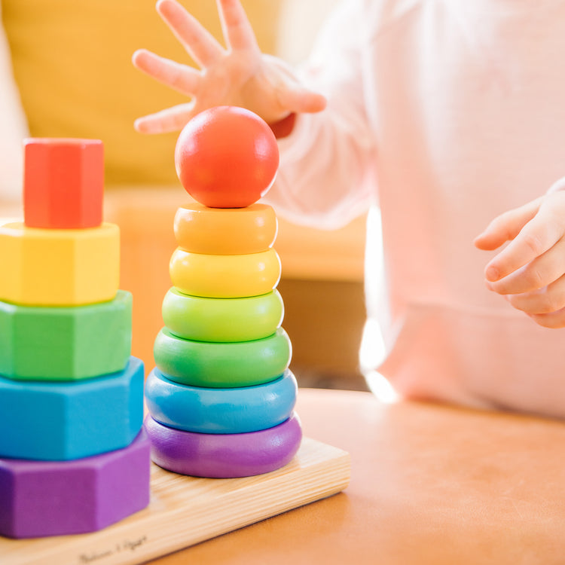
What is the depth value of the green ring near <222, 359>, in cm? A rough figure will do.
57 cm.
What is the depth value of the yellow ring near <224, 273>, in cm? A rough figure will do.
57 cm.
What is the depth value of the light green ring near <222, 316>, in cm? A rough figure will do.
57 cm.
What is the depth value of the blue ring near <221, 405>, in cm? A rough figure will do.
57 cm.
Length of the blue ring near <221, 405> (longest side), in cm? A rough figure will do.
7 cm.
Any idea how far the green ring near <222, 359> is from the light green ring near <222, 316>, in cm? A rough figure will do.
2 cm.
